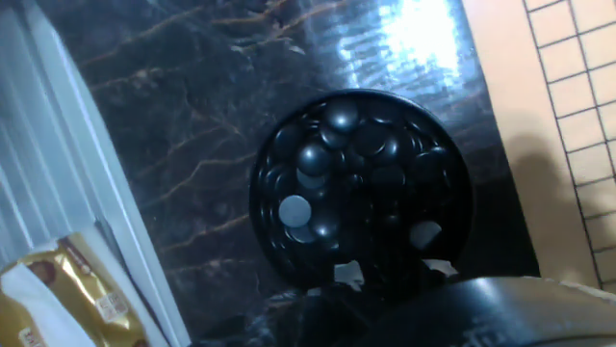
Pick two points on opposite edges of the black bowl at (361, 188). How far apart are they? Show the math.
True size ≈ 12.5 cm
Opposite edges: (251, 186), (472, 196)
Apparent size = √((472 − 251)² + (196 − 186)²) = 221 px
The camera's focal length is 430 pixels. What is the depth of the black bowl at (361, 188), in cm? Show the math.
Distance from the camera = focal length × true size / apparent size = 430 × 12.5 / 221 = 24.3 cm
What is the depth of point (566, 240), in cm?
27.9
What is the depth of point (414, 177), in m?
0.246
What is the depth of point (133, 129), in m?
0.318
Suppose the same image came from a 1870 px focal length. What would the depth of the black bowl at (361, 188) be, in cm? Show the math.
Distance from the camera = focal length × true size / apparent size = 1870 × 12.5 / 221 = 105.8 cm
